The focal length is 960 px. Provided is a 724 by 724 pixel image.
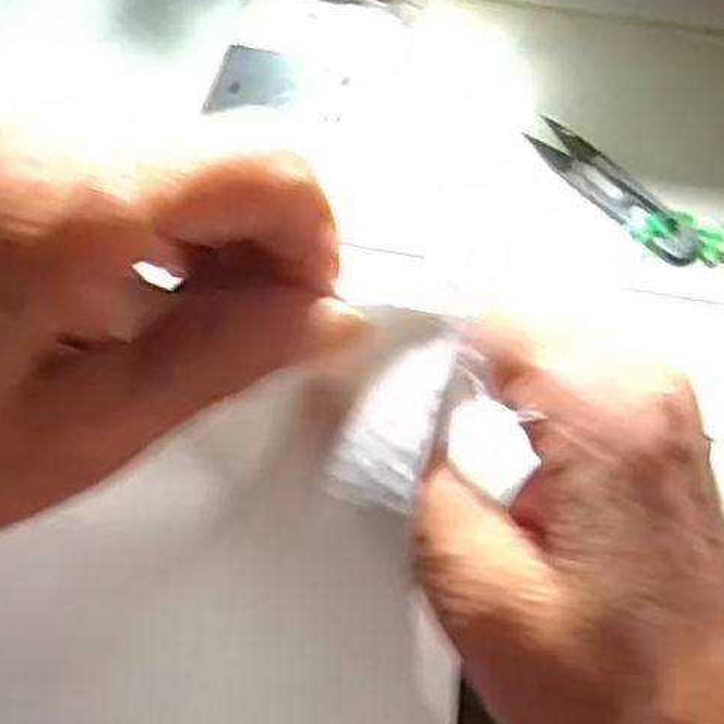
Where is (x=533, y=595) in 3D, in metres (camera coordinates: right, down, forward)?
(0.031, 0.042, 0.174)

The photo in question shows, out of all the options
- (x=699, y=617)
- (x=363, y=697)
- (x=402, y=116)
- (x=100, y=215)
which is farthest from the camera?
(x=402, y=116)

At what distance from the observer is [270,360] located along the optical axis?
0.612ft

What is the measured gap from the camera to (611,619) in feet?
0.559

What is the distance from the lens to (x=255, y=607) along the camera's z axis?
0.210 metres

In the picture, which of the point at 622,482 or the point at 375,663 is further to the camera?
the point at 375,663

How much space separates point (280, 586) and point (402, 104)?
1.029ft

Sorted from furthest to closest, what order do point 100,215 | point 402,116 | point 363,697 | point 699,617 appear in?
1. point 402,116
2. point 363,697
3. point 699,617
4. point 100,215

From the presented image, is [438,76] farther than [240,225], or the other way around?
[438,76]

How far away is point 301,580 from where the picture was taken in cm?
20.1

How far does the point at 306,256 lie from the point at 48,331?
0.047 metres

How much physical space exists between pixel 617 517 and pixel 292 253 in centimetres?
7.5

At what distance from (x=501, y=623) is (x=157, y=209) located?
9.5 centimetres

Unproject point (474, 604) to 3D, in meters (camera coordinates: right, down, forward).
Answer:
(0.021, 0.045, 0.176)

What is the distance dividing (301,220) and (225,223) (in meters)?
0.015

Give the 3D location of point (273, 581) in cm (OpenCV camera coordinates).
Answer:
(-1.9, 4.7, 20.6)

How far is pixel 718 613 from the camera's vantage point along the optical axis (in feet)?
0.585

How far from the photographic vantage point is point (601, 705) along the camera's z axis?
17.1 centimetres

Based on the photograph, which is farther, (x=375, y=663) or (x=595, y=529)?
(x=375, y=663)

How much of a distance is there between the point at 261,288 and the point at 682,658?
10.3 centimetres

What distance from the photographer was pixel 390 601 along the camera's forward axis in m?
0.188

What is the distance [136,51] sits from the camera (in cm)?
47.8

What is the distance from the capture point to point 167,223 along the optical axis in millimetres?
159
